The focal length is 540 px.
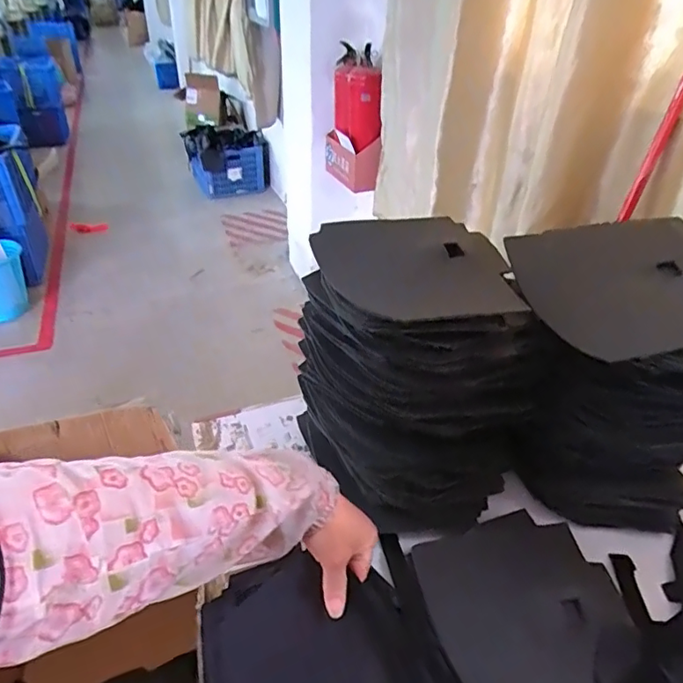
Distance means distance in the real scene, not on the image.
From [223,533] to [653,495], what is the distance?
0.489 metres

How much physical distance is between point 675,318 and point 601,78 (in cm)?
68.9

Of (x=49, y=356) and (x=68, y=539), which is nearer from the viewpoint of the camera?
(x=68, y=539)

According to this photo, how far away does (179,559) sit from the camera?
380mm

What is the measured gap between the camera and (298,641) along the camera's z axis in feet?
1.604

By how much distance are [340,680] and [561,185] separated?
0.968m

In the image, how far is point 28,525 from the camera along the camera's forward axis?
29.8 cm

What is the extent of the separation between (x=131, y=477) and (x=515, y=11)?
4.248 ft

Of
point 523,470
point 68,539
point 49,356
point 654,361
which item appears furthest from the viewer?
point 49,356

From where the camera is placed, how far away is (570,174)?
107.0 cm

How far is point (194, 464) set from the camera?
0.416m

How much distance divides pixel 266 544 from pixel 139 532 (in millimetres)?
125

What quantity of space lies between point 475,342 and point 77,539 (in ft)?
1.185

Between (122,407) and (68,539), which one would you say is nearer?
(68,539)

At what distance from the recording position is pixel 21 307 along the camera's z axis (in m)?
2.105

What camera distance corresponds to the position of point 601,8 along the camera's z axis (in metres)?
0.919

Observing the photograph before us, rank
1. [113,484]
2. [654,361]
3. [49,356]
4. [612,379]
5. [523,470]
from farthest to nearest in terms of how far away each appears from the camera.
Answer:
[49,356], [523,470], [612,379], [654,361], [113,484]

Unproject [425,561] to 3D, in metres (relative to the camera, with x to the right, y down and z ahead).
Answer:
(0.093, 0.243, 0.601)

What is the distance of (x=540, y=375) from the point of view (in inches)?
21.79

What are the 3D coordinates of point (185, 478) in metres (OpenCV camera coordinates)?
(-0.115, 0.101, 0.400)

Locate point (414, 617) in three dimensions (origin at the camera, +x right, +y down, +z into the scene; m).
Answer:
(0.071, 0.269, 0.529)

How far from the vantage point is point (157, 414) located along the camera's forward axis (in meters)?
1.039
